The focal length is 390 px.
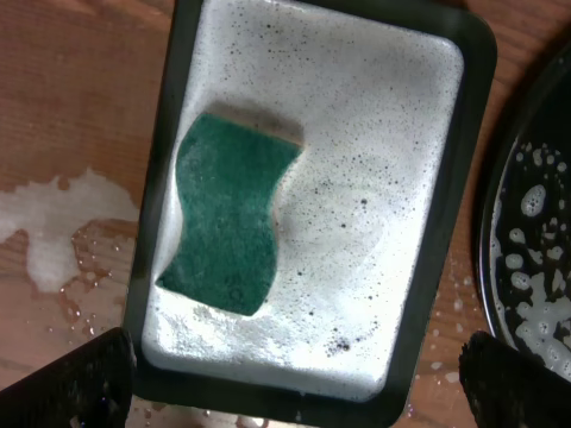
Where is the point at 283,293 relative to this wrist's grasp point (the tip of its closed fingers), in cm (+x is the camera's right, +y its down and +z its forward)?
(-0.4, 2.1, 17.2)

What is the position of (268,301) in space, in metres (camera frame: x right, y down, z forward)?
(-0.012, 0.060, 0.267)

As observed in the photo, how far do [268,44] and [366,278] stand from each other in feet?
0.553

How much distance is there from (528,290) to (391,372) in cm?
11.8

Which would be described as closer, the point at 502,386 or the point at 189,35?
the point at 502,386

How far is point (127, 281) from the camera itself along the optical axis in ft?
0.899

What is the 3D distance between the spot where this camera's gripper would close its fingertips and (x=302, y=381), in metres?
0.198

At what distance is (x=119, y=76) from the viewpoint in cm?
25.6

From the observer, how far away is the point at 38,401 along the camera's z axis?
0.063m

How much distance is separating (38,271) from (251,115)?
0.182 m

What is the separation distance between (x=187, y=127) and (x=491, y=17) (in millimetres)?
219

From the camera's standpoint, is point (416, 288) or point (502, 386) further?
point (416, 288)

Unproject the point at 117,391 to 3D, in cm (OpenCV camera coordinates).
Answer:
(-3.8, 4.1, 8.9)

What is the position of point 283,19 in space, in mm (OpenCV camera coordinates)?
(-1, -123, 245)

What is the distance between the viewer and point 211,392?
0.261 metres

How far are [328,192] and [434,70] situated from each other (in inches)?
4.18

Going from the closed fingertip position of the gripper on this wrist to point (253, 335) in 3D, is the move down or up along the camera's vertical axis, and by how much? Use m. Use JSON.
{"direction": "down", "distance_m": 0.051}

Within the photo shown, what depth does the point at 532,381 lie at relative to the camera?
2.65 inches

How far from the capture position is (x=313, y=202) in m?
0.260

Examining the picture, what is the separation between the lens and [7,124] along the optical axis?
259 mm

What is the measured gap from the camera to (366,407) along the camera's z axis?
0.271 m

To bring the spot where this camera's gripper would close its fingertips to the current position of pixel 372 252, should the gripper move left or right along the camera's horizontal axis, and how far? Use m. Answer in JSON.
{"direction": "right", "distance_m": 0.058}

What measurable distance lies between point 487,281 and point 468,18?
0.577 ft

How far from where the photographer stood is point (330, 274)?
266mm
